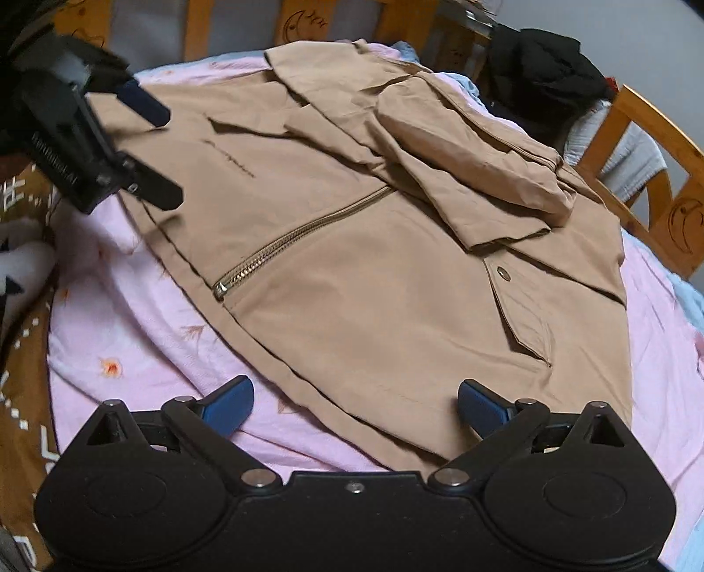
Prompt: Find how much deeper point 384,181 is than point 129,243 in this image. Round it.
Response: 11 centimeters

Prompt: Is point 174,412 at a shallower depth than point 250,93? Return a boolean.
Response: True

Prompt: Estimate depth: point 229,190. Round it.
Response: 20 centimeters

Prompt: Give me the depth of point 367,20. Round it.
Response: 55 centimeters

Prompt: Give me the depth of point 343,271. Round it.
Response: 19 centimeters

